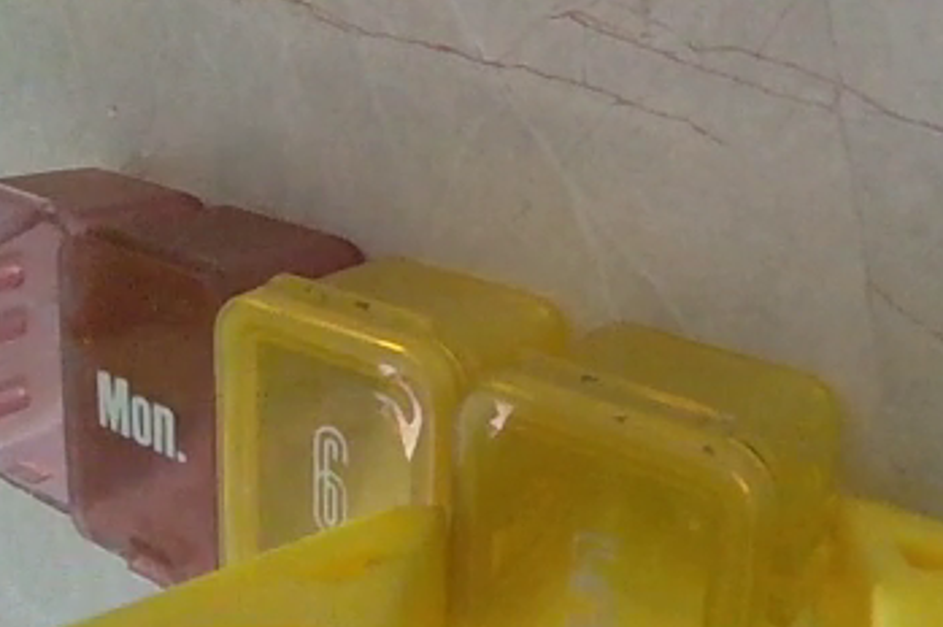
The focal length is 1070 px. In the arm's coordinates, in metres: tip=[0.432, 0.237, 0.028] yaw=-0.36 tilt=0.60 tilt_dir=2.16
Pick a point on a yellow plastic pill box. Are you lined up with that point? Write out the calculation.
Yellow plastic pill box: pixel (344, 368)
Where the gripper would land if it went straight down: (628, 563)
Offset right in the image ≈ -0.023 m
Offset up in the image ≈ 0.017 m
Image right, in the arm's axes = (cos(yaw), sin(yaw)) = (cos(-0.36), sin(-0.36)) = (0.936, -0.352)
Image up, in the arm's axes = (-sin(yaw), cos(yaw)) = (0.352, 0.936)
Move = offset right × image right + offset up × image up = -0.023 × (0.936, -0.352) + 0.017 × (0.352, 0.936) = (-0.016, 0.024) m
Goal = tip + move = (0.432, 0.237) + (-0.016, 0.024) = (0.416, 0.261) m
Distance to move = √((-0.016)² + 0.024²) = 0.029 m
Lined up (within 0.02 m)? 0.029 ≥ 0.02, so no
